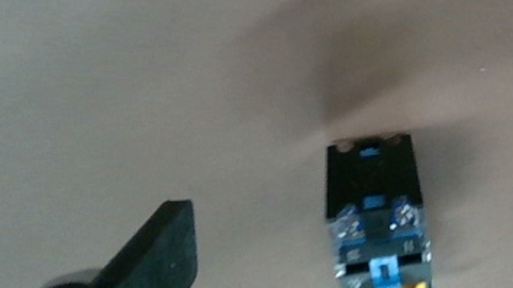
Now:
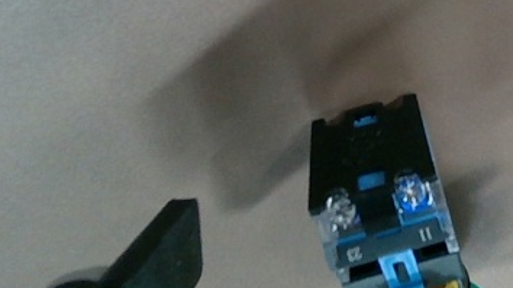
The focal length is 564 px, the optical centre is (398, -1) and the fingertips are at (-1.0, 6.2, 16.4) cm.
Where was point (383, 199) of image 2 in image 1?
[381, 217]
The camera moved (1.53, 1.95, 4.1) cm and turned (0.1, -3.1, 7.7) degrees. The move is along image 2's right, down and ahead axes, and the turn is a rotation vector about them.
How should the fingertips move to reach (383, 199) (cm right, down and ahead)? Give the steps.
Same point in image 1: (381, 217)
Lens distortion: small
Corrected for the turn = (381, 217) rotated by (-0.1, 3.1, -7.7) degrees = (441, 217)
Shift in x = 441 - 383 = 58 px
Pixels from centre = 441 - 398 = 43 px
Depth = (focal length * move right - pixels from centre * move ahead) / shift = (564 * 1.53 - 43 * 4.1) / 58 = (862.92 - 176.3) / 58 = 686.62 / 58 = 11.8 cm
Right of the camera = (x - centre x) * depth / focal length = (383 - 398) * 11.8 / 564 = -0.3 cm
Down from the camera = (y - centre y) * depth / focal length = (199 - (-1)) * 11.8 / 564 = 4.2 cm
From the fingertips = (right, down, depth) - fingertips = (-0.3, 4.2, 11.8) - (-1.0, 6.2, 16.4) = (0.7, -2.0, -4.6) cm
Would closing now pinch that exact spot? no
